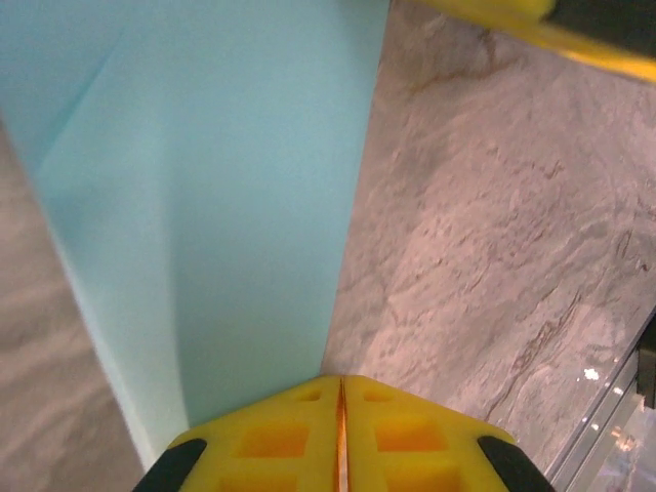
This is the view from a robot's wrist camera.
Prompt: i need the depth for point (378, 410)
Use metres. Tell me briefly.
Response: Point (378, 410) is at a depth of 0.072 metres.

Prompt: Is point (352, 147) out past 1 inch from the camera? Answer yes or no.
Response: Yes

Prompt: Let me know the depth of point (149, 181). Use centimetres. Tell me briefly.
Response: The z-distance from the camera to point (149, 181) is 6.0 centimetres.

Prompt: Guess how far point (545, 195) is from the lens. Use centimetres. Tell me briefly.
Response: From the lens, point (545, 195) is about 13.3 centimetres away.

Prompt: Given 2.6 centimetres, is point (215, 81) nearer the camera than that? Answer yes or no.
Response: No

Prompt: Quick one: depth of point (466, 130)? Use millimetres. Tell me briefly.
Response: Looking through the camera, point (466, 130) is about 101 millimetres away.

